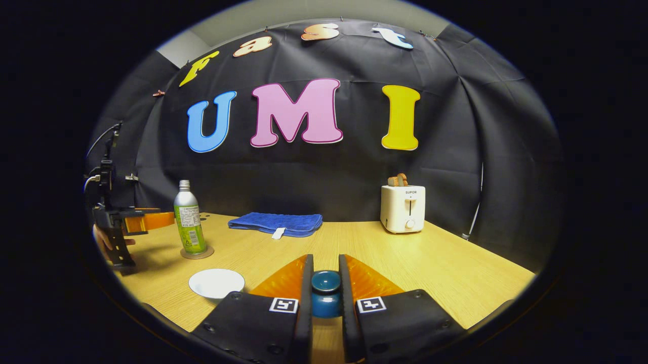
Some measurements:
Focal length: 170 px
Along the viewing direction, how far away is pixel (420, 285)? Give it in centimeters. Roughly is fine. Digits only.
18
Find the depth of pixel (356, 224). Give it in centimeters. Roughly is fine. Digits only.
64
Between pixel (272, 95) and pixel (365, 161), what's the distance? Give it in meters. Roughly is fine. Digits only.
0.49
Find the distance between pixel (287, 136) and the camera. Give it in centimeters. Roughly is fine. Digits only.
59
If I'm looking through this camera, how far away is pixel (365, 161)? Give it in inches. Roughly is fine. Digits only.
24
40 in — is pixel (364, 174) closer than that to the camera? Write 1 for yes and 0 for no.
1
